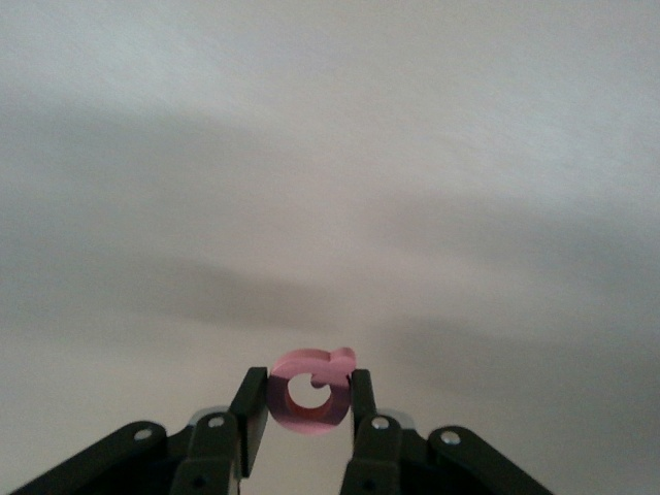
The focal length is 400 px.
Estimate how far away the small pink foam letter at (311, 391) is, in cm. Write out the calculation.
Physical span ≈ 3.3 cm
Edges: (311, 349), (311, 433)
Span in the image = 433 − 349 = 84 px
Depth = focal length × physical span / span in the image = 400 × 3.3 / 84 = 15.7 cm
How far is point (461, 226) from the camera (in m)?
0.229
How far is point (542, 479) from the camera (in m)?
0.275
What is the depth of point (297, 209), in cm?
23.1
